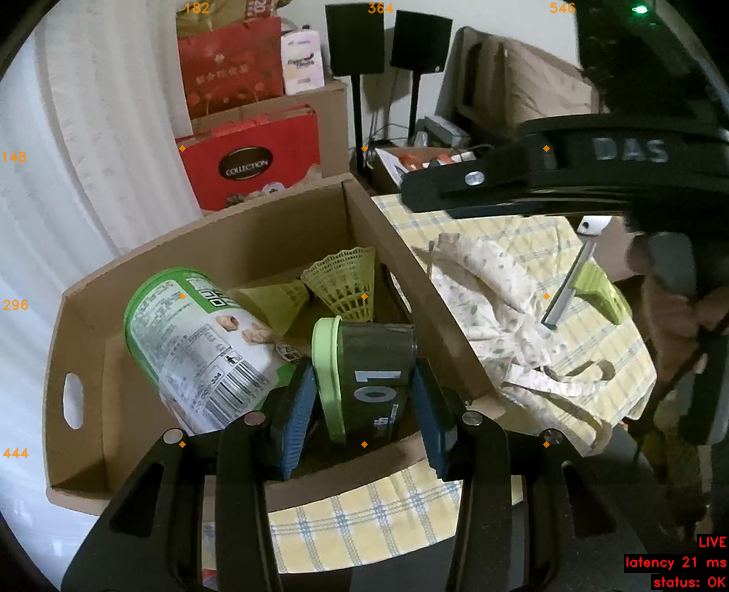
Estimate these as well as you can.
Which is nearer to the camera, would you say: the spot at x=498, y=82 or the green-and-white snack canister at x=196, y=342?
The green-and-white snack canister at x=196, y=342
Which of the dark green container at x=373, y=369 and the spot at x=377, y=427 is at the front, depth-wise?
The dark green container at x=373, y=369
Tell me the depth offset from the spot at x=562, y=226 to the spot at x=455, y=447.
-292 mm
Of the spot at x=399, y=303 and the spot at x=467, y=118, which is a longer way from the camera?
The spot at x=467, y=118
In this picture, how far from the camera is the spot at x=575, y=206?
115 mm
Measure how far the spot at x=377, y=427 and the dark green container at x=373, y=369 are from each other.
48 mm
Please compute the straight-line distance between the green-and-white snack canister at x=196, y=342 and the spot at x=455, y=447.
142 mm
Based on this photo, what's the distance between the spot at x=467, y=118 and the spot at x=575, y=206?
969 mm
